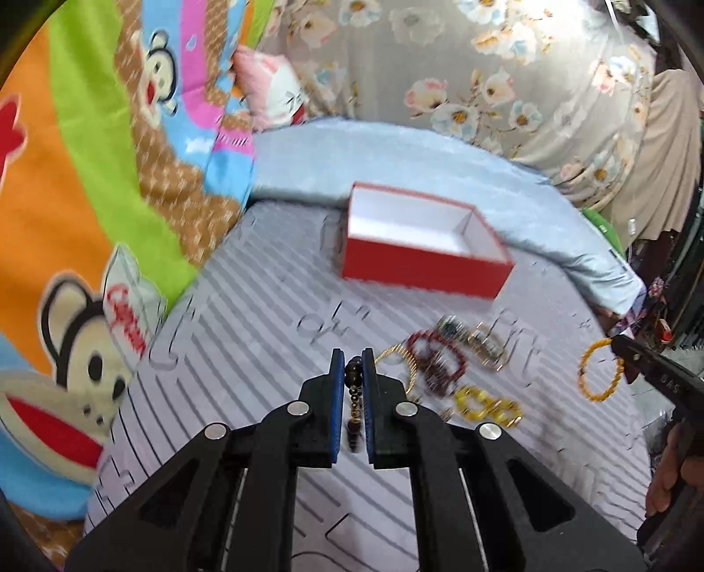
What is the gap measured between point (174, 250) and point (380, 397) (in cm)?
35.4

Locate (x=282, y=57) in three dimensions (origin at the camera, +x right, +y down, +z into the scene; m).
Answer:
(-0.290, -0.955, 0.805)

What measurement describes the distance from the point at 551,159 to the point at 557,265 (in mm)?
883

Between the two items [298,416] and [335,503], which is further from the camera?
[335,503]

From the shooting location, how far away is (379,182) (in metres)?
0.540

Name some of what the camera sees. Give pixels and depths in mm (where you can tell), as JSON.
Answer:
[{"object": "bright cartoon blanket", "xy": [88, 220]}, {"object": "dark bead bracelet", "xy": [354, 396]}, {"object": "open red box", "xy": [423, 264], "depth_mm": 326}]

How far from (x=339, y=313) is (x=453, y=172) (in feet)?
2.140

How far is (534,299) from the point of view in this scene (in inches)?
14.88

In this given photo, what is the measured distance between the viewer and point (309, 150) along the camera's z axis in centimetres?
65.5

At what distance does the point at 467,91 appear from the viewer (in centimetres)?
87.3

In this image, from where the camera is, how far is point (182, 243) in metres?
0.360

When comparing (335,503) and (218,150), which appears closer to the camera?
(335,503)

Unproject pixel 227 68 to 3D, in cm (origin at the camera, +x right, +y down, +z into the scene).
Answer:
(-37.8, -66.0, 55.5)

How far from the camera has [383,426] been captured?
0.226 feet

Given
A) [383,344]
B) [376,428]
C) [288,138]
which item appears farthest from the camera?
[288,138]

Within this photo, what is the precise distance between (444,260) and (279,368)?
0.741ft

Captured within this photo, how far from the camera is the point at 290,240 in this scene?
0.397 m

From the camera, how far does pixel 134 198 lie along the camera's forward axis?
236 millimetres
